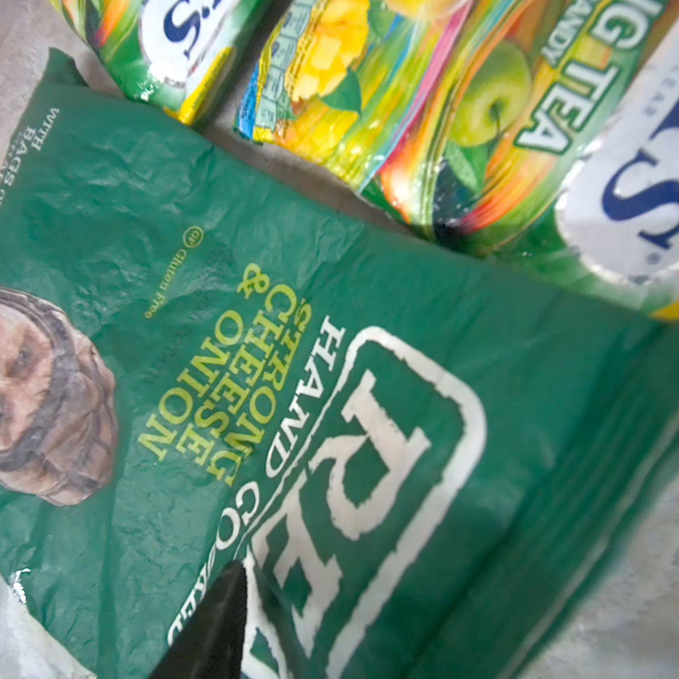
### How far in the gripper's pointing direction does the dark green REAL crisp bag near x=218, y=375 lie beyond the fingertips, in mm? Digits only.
56

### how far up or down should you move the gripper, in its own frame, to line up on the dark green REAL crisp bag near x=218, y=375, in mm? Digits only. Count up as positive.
23

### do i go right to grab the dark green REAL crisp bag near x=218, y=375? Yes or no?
No

